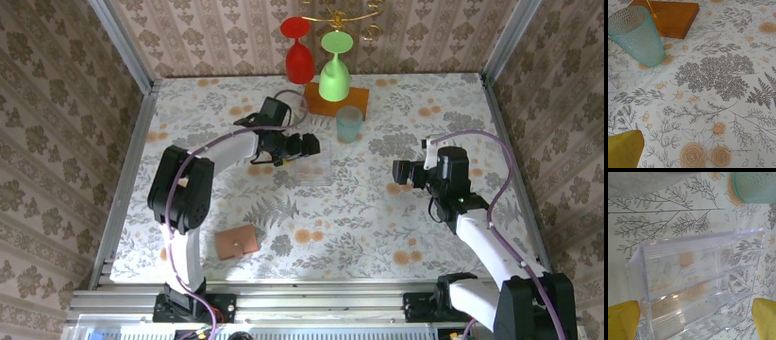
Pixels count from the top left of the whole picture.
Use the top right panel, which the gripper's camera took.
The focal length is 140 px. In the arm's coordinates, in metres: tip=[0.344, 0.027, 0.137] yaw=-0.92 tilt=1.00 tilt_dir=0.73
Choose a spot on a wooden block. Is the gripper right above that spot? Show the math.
Wooden block: at (672, 17)
Where the gripper would land: (720, 153)
Offset right in the image ~ -0.105 m
Offset up in the image ~ 0.308 m
Image right, in the arm's axes = (cos(yaw), sin(yaw)) = (cos(-0.92), sin(-0.92)) = (0.606, -0.796)
Image up, in the arm's axes = (-sin(yaw), cos(yaw)) = (0.796, 0.606)
Move = offset right * image right + offset up * image up = -0.105 * (0.606, -0.796) + 0.308 * (0.796, 0.606) = (0.182, 0.270) m
Goal = tip + move = (0.344, 0.027) + (0.182, 0.270) = (0.526, 0.297) m
Distance to move = sqrt(0.182**2 + 0.270**2) = 0.326 m
Lined up (within 0.02 m)? 0.326 >= 0.02, so no
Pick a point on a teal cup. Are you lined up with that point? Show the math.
Teal cup: at (635, 35)
Where the gripper would land: (720, 153)
Offset right in the image ~ -0.119 m
Offset up in the image ~ 0.159 m
Image right, in the arm's axes = (cos(yaw), sin(yaw)) = (cos(-0.92), sin(-0.92)) = (0.606, -0.796)
Image up, in the arm's axes = (-sin(yaw), cos(yaw)) = (0.796, 0.606)
Move = offset right * image right + offset up * image up = -0.119 * (0.606, -0.796) + 0.159 * (0.796, 0.606) = (0.054, 0.191) m
Goal = tip + move = (0.344, 0.027) + (0.054, 0.191) = (0.398, 0.218) m
Distance to move = sqrt(0.054**2 + 0.191**2) = 0.198 m
Lined up (within 0.02 m)? 0.198 >= 0.02, so no
